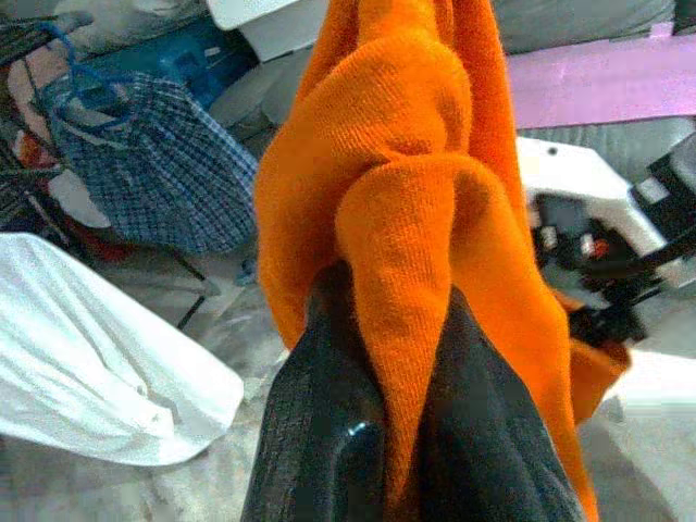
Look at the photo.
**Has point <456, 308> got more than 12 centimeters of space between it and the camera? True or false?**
false

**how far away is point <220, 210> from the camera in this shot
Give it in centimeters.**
Maybe 88.9 centimeters.

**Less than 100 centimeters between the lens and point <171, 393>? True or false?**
true

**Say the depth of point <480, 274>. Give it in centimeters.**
It's roughly 10.2 centimeters from the lens.

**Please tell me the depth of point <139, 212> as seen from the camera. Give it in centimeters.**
Close to 87.6 centimeters.

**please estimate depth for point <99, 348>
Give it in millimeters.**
698 millimeters.

